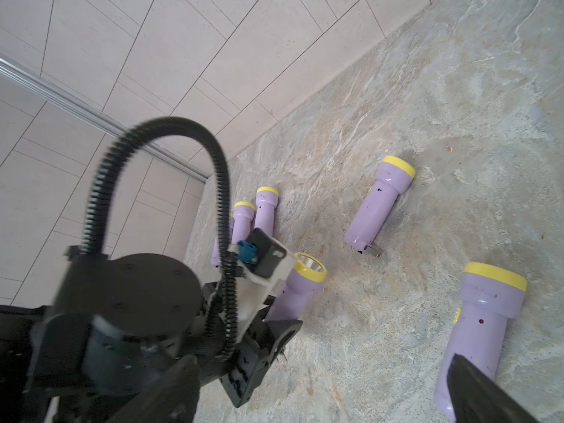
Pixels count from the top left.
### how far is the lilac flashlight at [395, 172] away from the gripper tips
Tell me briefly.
My estimate: 26.2 cm.

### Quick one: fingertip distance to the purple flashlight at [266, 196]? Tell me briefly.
44.6 cm, roughly.

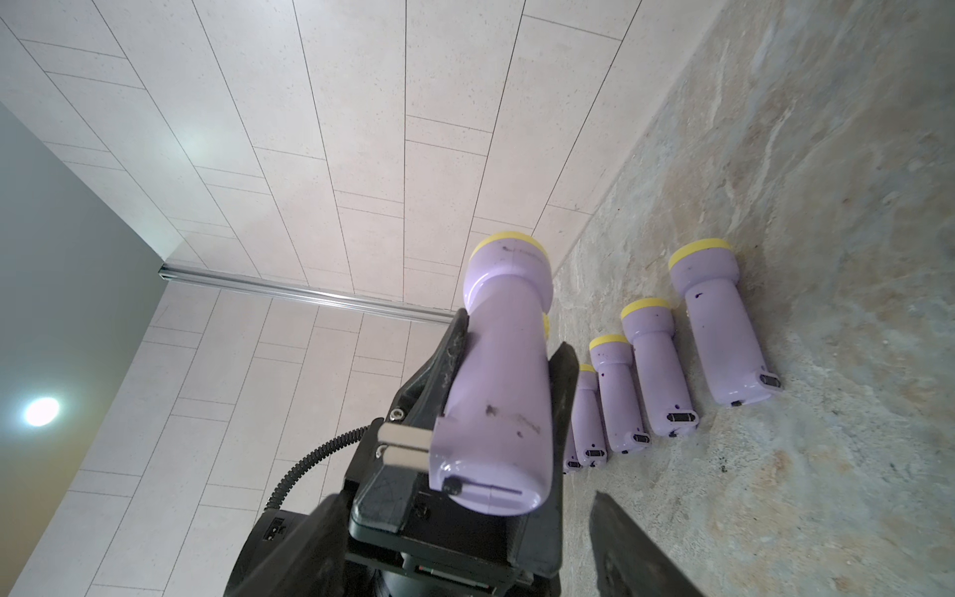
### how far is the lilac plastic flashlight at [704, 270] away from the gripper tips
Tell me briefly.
My estimate: 28.1 cm.

